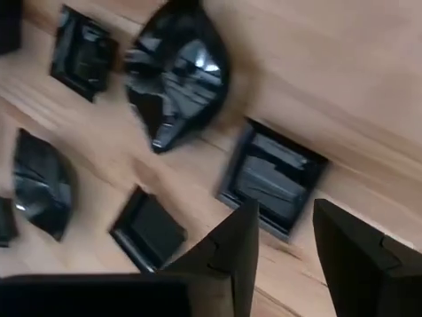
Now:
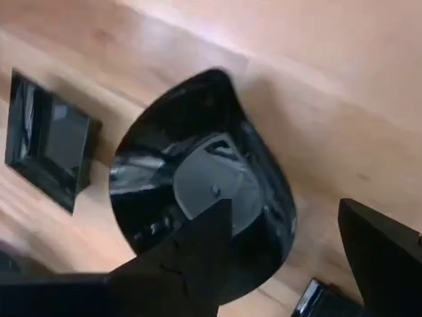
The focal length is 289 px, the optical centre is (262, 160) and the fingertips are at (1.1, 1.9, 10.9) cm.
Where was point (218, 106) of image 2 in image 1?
[192, 17]
